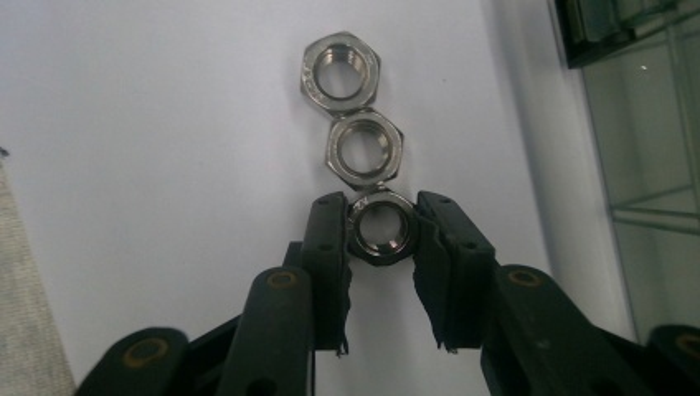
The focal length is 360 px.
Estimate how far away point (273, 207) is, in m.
0.110
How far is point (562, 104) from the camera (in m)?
0.112
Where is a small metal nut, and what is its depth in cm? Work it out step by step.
Position in the image: (339, 47)
Endpoints: (340, 33), (340, 114)
Size in pixels = 114 − 33 = 81 px
True size ≈ 2.2 cm
Distance = focal length × true size ÷ size in pixels = 360 × 2.2 ÷ 81 = 9.8 cm
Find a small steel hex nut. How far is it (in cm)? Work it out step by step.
Position in the image: (382, 253)
Endpoints: (383, 188), (383, 264)
Size in pixels = 264 − 188 = 76 px
True size ≈ 1.8 cm
Distance = focal length × true size ÷ size in pixels = 360 × 1.8 ÷ 76 = 8.5 cm
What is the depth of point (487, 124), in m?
0.111
